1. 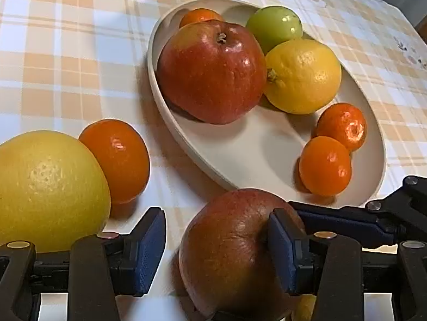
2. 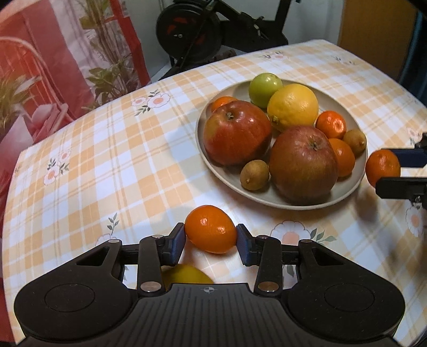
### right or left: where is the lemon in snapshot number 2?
Right

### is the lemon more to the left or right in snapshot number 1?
Left

